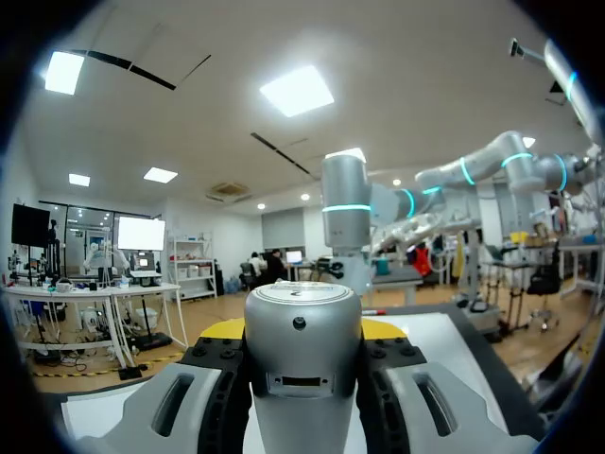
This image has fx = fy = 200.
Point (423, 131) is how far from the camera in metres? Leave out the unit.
2.35
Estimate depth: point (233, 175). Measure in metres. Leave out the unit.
3.62
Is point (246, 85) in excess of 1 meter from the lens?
yes
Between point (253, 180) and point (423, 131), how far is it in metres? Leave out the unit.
3.32
